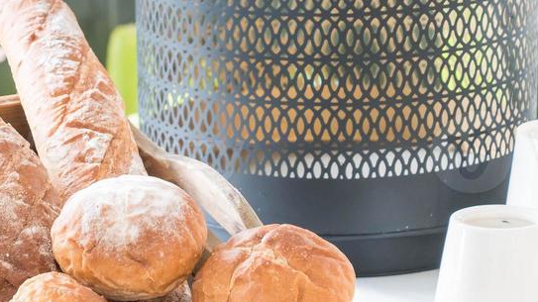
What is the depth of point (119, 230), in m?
2.090
